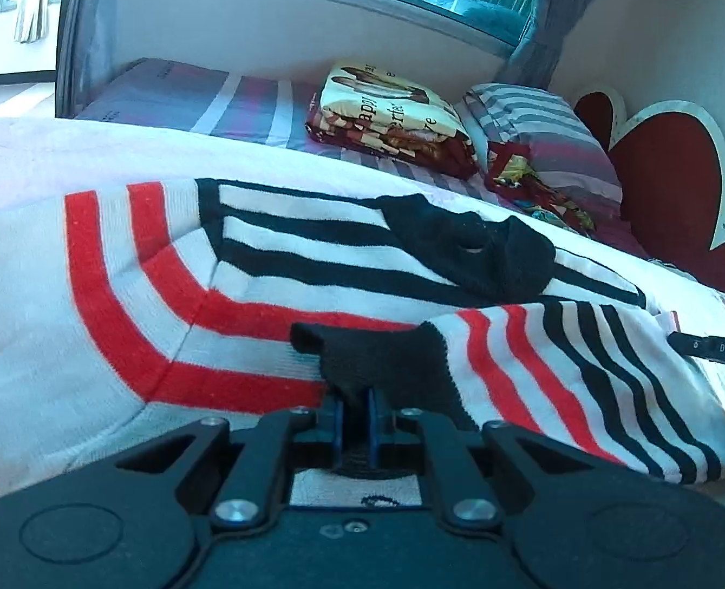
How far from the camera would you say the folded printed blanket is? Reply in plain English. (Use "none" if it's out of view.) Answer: About 99.4cm from the camera.
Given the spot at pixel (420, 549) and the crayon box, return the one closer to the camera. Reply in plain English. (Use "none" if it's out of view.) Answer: none
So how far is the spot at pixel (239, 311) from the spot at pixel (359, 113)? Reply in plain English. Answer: It comes to 95.4cm.
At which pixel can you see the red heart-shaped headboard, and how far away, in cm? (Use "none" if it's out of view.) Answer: (675, 190), 106.1cm
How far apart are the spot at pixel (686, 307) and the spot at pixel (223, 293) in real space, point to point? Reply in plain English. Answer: It comes to 49.2cm.
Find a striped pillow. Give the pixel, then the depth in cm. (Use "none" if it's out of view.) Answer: (540, 136), 113.8cm
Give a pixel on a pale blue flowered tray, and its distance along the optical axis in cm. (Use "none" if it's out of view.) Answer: none
